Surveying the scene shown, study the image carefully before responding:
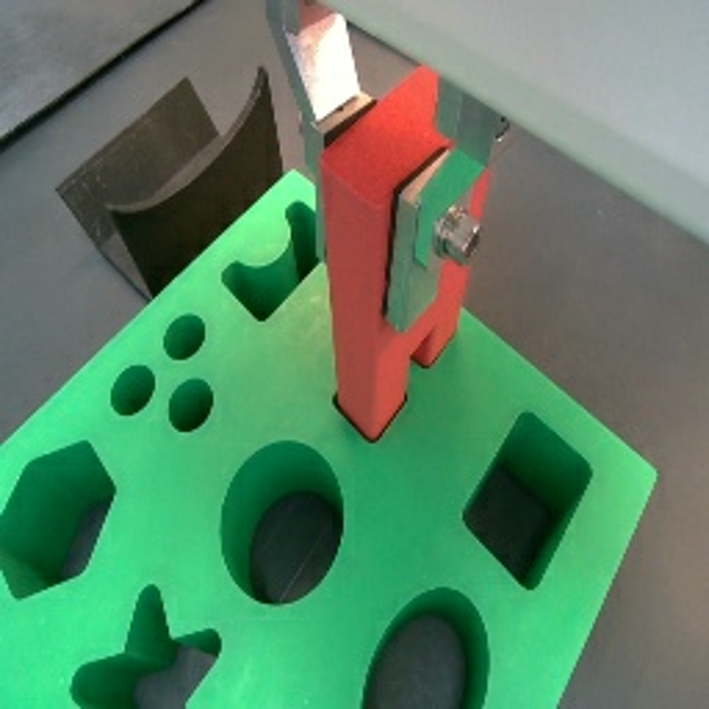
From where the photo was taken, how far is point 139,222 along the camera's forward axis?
0.25 meters

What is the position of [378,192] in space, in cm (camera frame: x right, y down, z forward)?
(0.9, -3.3, 11.6)

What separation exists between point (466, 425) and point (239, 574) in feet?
0.38

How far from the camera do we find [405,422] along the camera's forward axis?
0.20m

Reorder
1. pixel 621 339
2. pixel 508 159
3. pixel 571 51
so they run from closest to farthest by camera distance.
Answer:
pixel 571 51
pixel 621 339
pixel 508 159

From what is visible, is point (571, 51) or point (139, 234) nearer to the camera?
point (571, 51)

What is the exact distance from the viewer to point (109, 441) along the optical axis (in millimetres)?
202

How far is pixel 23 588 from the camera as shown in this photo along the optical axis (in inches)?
7.34

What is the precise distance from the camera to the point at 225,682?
159 millimetres

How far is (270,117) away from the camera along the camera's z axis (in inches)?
11.44

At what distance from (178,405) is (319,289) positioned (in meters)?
0.09

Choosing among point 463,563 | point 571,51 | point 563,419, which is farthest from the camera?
point 563,419

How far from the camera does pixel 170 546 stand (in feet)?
0.59

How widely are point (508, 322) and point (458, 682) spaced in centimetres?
16.3

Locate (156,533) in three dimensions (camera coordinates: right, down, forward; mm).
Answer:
(-81, 56, 183)

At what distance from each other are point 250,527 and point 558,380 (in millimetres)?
189

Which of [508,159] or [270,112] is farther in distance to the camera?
[508,159]

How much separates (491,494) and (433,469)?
60 mm

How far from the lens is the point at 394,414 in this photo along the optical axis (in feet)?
0.65

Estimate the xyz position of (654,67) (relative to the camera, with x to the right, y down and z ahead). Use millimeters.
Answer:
(44, -31, 61)

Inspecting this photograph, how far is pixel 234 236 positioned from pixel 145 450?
0.10 metres

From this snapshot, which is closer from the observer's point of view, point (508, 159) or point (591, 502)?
point (591, 502)

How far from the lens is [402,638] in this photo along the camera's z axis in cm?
20.4
